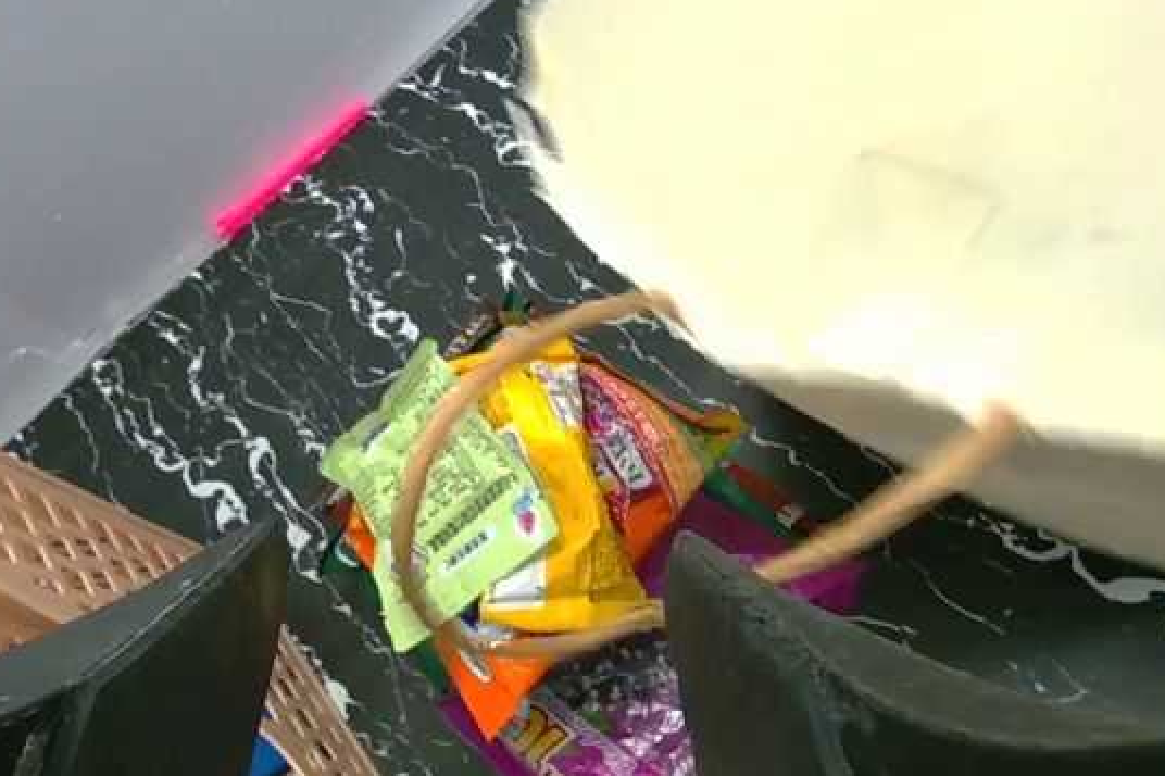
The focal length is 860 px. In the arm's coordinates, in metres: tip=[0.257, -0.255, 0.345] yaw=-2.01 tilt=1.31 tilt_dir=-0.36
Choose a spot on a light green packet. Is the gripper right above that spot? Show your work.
Light green packet: at (483, 514)
Spot straight below the gripper: (644, 717)
Gap right in the picture ≈ -0.048 m
Gap up in the picture ≈ 0.069 m
Picture right, in the arm's axes = (cos(yaw), sin(yaw)) = (cos(-2.01), sin(-2.01)) = (-0.425, -0.905)
Picture up, in the arm's axes = (-sin(yaw), cos(yaw)) = (0.905, -0.425)
Move = gap right * picture right + gap up * picture up = -0.048 * (-0.425, -0.905) + 0.069 * (0.905, -0.425) = (0.083, 0.014) m
Target = tip + move = (0.257, -0.255) + (0.083, 0.014) = (0.340, -0.241) m
Distance to move = sqrt(0.083^2 + 0.014^2) = 0.084 m
Lined up (within 0.02 m)? 0.084 >= 0.02, so no
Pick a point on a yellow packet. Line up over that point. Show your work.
Yellow packet: at (579, 583)
Spot straight below the gripper: (644, 717)
Gap right in the picture ≈ -0.013 m
Gap up in the picture ≈ 0.041 m
Picture right, in the arm's axes = (cos(yaw), sin(yaw)) = (cos(-2.01), sin(-2.01)) = (-0.425, -0.905)
Picture up, in the arm's axes = (-sin(yaw), cos(yaw)) = (0.905, -0.425)
Move = gap right * picture right + gap up * picture up = -0.013 * (-0.425, -0.905) + 0.041 * (0.905, -0.425) = (0.043, -0.006) m
Target = tip + move = (0.257, -0.255) + (0.043, -0.006) = (0.300, -0.261) m
Distance to move = sqrt(0.043^2 + (-0.006)^2) = 0.043 m
Already lined up (within 0.02 m)? 0.043 >= 0.02, so no
